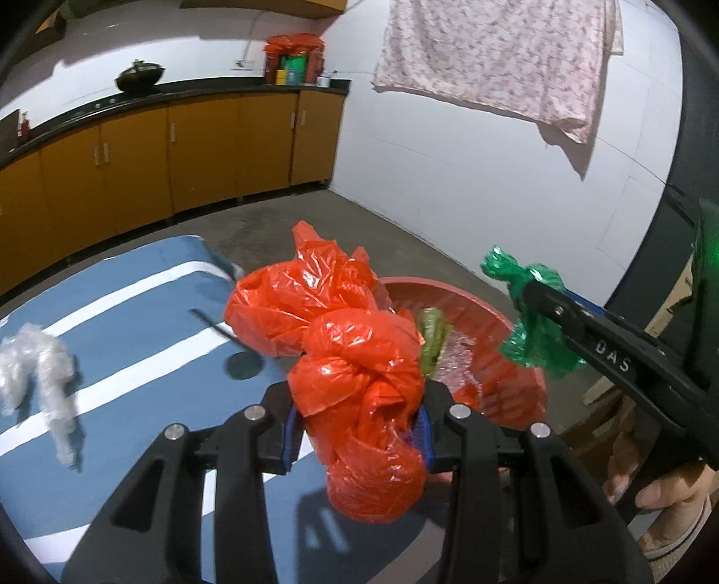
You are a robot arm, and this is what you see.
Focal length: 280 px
Check which of the green bag at [534, 324] and the red basin at [490, 309] is farther from the camera. the red basin
Check which of pixel [543, 128] and the crumpled red plastic bag at [341, 341] is farther from the camera. pixel [543, 128]
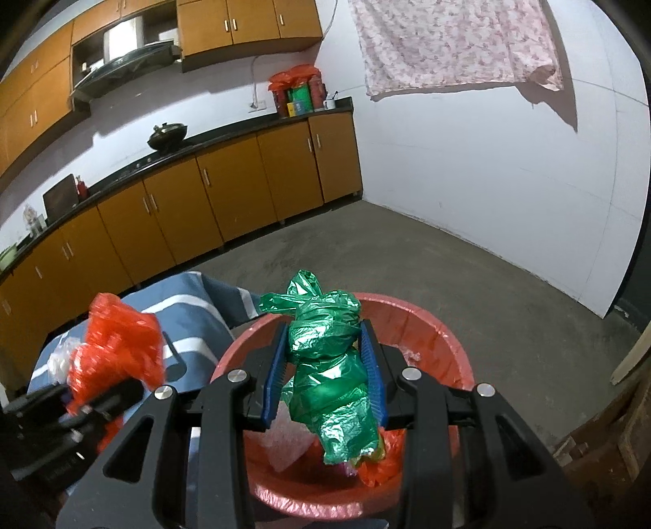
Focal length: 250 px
Check which of the crumpled green plastic bag at [330, 354] and pixel [198, 385] is farther from the camera. pixel [198, 385]
Check which of pixel [252, 469] and pixel [481, 227] is farther from the camera. pixel [481, 227]
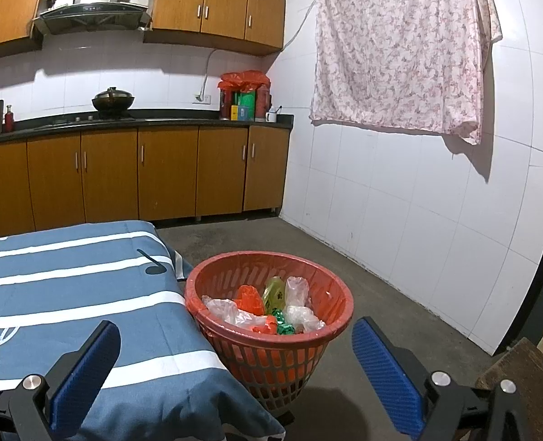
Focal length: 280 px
Check which of pixel [413, 87] and pixel [269, 41] is farther from the camera. pixel [269, 41]
Check which of pixel [265, 124] and pixel [200, 408] is farther from the camera. pixel [265, 124]
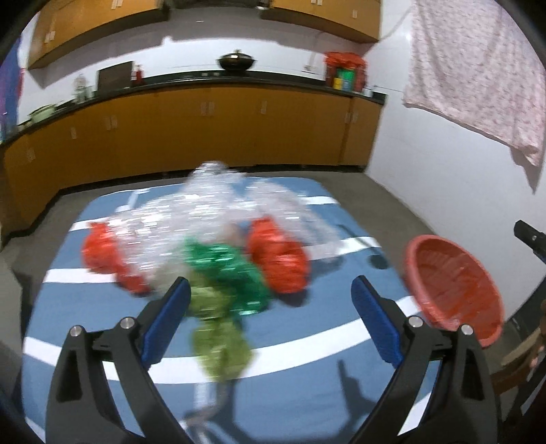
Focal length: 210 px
Check which of the black counter at [204, 82] and the shiny green wrapper at [225, 266] is farther from the camera. the black counter
Check which of the wok at [237, 61] and pixel [311, 375] is farther from the camera. the wok at [237, 61]
